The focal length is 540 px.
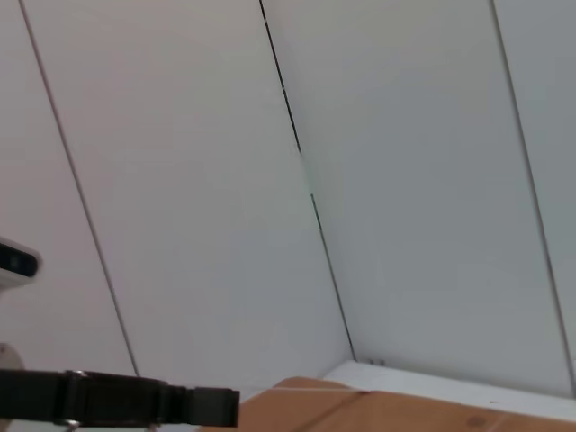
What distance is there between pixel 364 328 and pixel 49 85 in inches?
26.17

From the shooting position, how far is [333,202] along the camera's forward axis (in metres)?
0.99

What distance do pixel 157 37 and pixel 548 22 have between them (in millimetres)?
551

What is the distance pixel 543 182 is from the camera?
68.7 cm

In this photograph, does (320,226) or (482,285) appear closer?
(482,285)

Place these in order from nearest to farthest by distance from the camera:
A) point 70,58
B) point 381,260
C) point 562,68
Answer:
point 562,68 → point 70,58 → point 381,260

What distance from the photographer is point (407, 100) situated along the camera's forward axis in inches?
31.84

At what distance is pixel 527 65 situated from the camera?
66.3 cm

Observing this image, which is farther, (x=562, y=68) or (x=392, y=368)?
(x=392, y=368)

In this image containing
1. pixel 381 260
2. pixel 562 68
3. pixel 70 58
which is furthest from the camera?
pixel 381 260

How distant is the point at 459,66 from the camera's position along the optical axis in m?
0.73

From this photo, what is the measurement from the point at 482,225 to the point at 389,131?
20.3 cm

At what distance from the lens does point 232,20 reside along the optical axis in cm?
93.5

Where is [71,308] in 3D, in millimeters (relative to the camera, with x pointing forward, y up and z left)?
(756, -125, 306)

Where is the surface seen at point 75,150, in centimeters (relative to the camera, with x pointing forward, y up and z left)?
(76.4, 9.3, 30.5)

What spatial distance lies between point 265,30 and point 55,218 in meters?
0.49

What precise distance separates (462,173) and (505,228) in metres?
0.10

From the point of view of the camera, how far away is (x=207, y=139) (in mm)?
893

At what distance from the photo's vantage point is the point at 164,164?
2.773 feet

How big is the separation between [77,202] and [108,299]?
0.475 ft

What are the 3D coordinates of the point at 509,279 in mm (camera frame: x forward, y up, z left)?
(758, -86, -298)

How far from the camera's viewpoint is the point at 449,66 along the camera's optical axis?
742 millimetres
